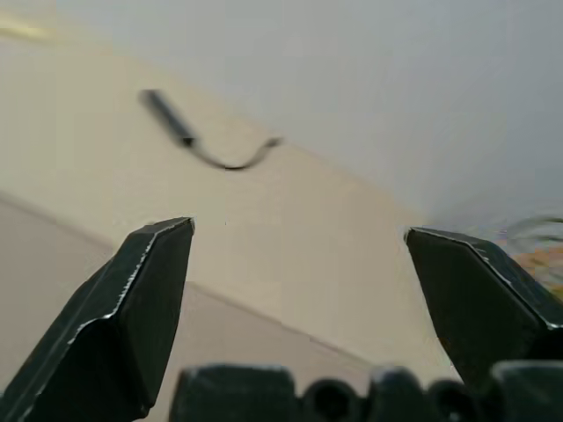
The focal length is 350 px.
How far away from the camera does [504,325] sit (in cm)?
6.4

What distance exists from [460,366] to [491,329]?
15 millimetres

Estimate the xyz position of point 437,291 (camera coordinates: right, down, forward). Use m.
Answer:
(0.041, 0.020, 0.087)

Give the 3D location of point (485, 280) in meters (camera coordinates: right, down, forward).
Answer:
(0.042, 0.014, 0.069)

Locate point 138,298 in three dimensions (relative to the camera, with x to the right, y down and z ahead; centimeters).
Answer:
(-2.5, 1.6, 6.3)

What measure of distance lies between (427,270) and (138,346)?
0.073 m

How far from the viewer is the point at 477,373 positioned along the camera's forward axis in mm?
72

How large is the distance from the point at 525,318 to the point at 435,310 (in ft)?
0.095

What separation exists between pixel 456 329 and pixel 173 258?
6.8 centimetres

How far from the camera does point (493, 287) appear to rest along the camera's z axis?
66 millimetres

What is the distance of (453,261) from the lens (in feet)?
0.262

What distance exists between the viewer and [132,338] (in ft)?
0.198

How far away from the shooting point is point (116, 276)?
0.210 ft

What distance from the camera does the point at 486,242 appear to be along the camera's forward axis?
0.252 feet

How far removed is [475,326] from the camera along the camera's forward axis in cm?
7.2

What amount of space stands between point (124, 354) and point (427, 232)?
7.8 cm

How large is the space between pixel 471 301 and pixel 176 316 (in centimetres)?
6.8

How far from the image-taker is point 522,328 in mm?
61
